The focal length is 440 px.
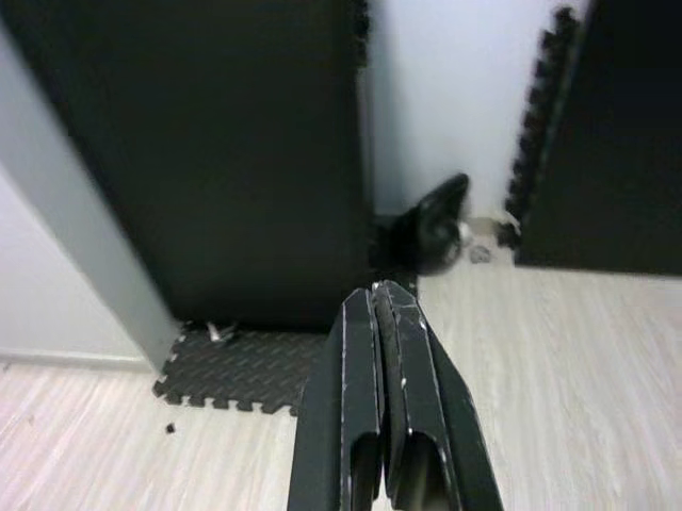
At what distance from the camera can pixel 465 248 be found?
1.15 meters

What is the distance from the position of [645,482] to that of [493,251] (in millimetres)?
566

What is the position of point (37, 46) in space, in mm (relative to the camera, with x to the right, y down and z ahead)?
(-404, -272, 572)

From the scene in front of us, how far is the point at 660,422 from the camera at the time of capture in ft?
2.68

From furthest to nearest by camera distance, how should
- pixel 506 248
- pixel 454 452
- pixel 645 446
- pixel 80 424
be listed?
pixel 506 248
pixel 80 424
pixel 645 446
pixel 454 452

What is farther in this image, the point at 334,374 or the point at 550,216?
the point at 550,216

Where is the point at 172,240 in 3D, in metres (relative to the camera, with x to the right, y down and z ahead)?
(-0.322, -0.025, 0.808)

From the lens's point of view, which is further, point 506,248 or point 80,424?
point 506,248

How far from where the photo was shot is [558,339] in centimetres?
94.7

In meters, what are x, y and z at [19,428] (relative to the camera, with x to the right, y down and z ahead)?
(-0.698, 0.376, 0.931)

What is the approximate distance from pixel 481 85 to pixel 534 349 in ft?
1.88

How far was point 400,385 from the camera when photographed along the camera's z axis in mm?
72

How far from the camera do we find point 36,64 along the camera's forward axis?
59.0 cm

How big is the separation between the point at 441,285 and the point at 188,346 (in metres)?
0.62

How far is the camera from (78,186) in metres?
0.70

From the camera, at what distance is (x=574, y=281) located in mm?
1040

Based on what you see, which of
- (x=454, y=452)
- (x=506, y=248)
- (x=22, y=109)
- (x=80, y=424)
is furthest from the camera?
(x=506, y=248)

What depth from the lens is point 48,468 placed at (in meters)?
0.86

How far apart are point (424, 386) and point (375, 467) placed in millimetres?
15

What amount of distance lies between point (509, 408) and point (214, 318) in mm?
649

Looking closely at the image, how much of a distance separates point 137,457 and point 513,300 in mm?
871

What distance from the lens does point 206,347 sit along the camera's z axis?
3.250ft

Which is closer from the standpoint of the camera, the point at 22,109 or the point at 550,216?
the point at 22,109
